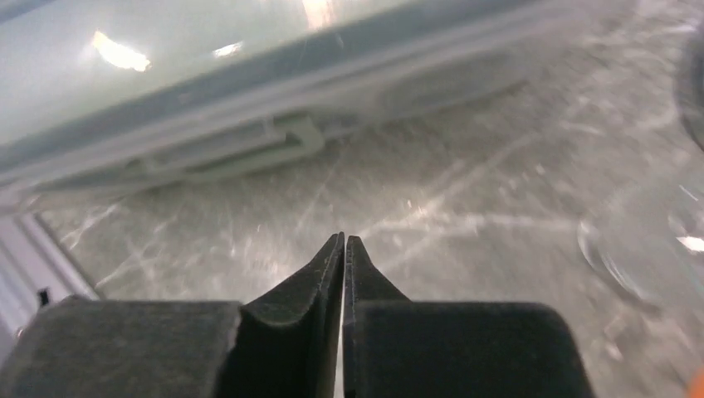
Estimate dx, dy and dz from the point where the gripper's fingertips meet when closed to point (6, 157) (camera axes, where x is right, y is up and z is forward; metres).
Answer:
(-0.144, 0.036, 0.003)

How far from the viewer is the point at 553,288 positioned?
24.6cm

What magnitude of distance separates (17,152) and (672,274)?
36.3cm

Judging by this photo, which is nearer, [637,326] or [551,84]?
[637,326]

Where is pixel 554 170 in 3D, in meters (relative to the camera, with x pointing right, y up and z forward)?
(0.138, 0.019, 0.253)

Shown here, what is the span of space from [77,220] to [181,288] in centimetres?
13.6

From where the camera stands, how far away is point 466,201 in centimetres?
26.5

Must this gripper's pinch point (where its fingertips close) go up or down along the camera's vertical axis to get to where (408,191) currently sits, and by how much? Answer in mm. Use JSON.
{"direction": "up", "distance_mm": 23}

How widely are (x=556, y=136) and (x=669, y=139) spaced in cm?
6.9

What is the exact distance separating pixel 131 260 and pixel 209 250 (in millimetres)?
82

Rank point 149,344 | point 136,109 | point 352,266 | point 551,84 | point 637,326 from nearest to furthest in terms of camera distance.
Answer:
1. point 149,344
2. point 352,266
3. point 136,109
4. point 637,326
5. point 551,84

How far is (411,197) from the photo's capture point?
274mm

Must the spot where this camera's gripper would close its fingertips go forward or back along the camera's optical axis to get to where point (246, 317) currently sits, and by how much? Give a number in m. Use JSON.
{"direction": "back", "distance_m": 0.114}

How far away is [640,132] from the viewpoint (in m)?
0.243

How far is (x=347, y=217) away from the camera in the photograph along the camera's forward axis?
28.4 centimetres

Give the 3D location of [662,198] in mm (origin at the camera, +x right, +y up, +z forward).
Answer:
(201, -1, 236)

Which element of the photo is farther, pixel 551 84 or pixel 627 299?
pixel 551 84

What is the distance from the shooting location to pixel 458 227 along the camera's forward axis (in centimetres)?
26.4

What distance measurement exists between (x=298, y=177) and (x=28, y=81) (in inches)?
7.01

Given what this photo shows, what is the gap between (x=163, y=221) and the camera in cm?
32.3

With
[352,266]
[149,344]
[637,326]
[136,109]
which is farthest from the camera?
[637,326]

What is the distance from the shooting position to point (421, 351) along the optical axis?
0.031 m

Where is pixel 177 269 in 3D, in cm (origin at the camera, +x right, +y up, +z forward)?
(-15.9, -6.3, 31.5)

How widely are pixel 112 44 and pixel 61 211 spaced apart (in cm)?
30.1

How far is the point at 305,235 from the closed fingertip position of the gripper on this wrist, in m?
0.147

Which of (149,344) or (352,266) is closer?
(149,344)

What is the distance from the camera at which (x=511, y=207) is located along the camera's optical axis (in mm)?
257
